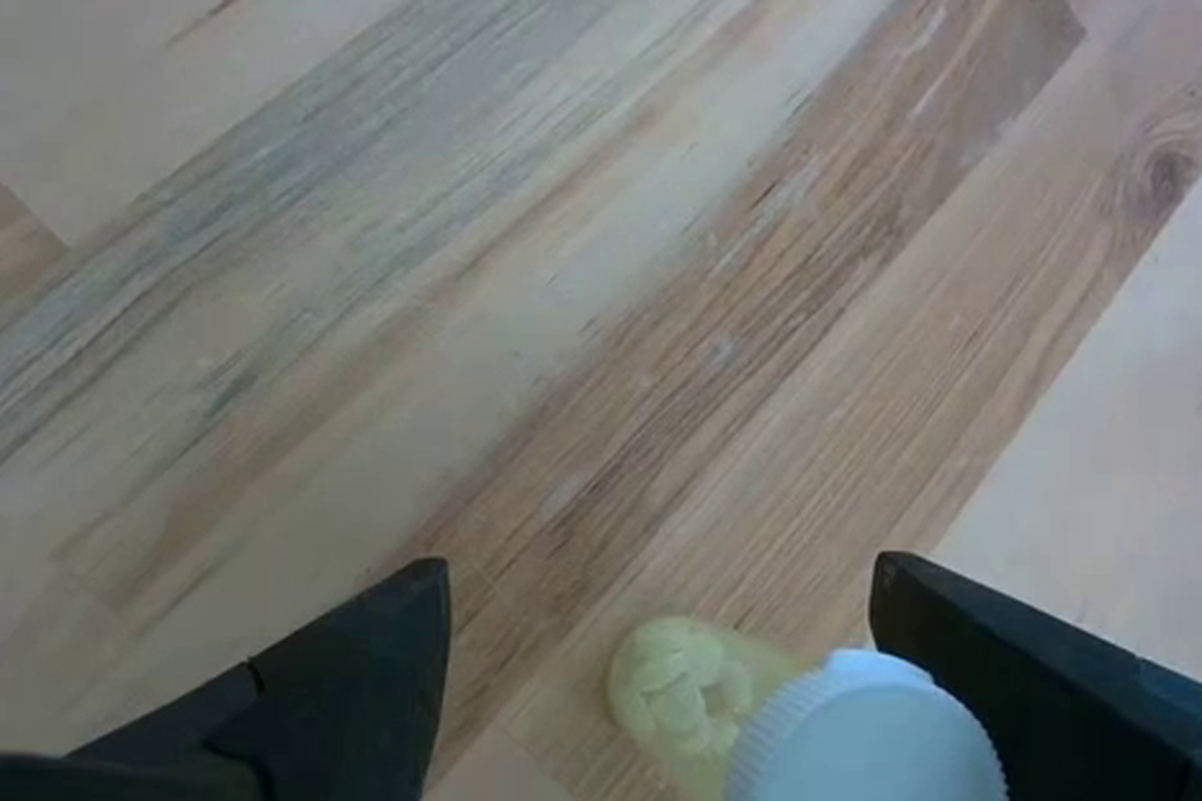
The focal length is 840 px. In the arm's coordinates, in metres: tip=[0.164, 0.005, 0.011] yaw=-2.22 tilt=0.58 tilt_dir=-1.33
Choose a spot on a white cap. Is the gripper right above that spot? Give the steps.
White cap: at (866, 786)
Where the gripper would land: (592, 582)
Gap right in the picture ≈ -0.004 m
Gap up in the picture ≈ -0.012 m
Picture right, in the arm's axes = (cos(yaw), sin(yaw)) = (cos(-2.22), sin(-2.22)) = (-0.605, -0.797)
Picture up, in the arm's axes = (-sin(yaw), cos(yaw)) = (0.797, -0.605)
Move = gap right × picture right + gap up × picture up = -0.004 × (-0.605, -0.797) + (-0.012) × (0.797, -0.605) = (-0.007, 0.010) m
New position = tip + move = (0.164, 0.005) + (-0.007, 0.010) = (0.157, 0.015) m
Distance to move = √((-0.007)² + 0.010²) = 0.012 m
Lined up (within 0.02 m)? 0.012 < 0.02, so yes
